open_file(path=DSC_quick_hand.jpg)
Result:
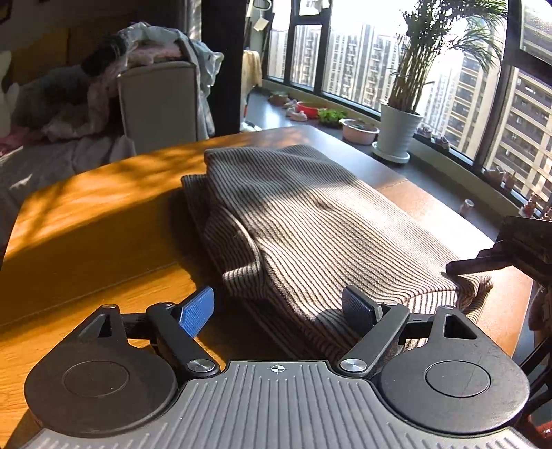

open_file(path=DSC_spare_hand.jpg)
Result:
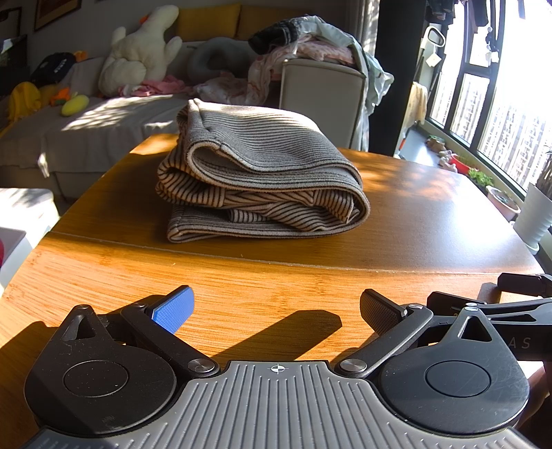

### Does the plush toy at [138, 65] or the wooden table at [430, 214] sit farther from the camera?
the plush toy

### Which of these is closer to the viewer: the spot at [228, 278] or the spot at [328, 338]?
the spot at [328, 338]

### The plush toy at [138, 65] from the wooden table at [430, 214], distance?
1436 millimeters

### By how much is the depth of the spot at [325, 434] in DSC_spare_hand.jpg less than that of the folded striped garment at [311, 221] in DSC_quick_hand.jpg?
178 millimeters

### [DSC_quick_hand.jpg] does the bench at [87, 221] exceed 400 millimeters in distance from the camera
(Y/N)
N

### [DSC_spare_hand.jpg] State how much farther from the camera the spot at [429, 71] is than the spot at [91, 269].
2595 millimeters

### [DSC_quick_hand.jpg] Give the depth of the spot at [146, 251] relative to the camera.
221 millimeters

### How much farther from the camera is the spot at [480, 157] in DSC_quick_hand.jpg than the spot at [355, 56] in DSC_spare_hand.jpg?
737 millimeters

